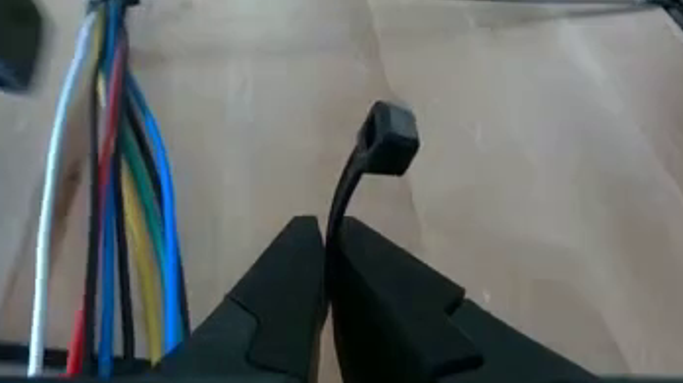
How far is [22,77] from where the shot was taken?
121 millimetres

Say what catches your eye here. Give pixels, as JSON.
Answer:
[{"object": "cables", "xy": [118, 150]}]

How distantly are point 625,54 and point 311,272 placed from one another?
8.94 inches

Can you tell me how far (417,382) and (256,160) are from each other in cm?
12.3

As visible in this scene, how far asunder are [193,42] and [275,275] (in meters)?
0.154

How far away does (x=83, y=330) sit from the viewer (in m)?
0.133

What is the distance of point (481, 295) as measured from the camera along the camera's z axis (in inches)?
6.49

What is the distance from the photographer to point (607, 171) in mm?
211

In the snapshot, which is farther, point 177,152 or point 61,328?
point 177,152

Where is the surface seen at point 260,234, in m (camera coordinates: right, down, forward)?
(-0.021, 0.011, 0.162)

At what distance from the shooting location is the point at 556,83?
24.1 cm

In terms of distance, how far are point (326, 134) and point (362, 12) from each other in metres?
0.078

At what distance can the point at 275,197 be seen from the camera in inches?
6.79

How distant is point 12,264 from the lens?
139 millimetres

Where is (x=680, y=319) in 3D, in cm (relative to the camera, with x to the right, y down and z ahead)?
(8.4, 3.1, 17.4)

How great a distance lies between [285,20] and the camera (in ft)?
0.770

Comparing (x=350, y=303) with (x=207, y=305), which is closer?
(x=350, y=303)

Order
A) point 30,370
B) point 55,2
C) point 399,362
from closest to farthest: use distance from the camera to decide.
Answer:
point 399,362 → point 30,370 → point 55,2
